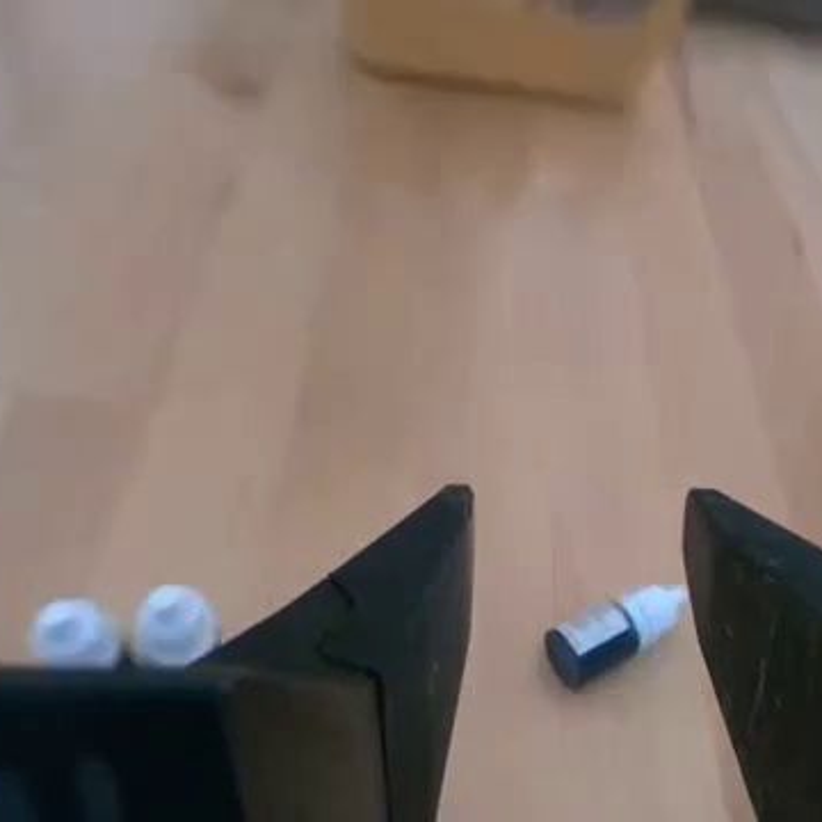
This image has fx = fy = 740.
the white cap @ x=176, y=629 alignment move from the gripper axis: 0.090 m left, 0.054 m down
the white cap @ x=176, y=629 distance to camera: 0.173 m
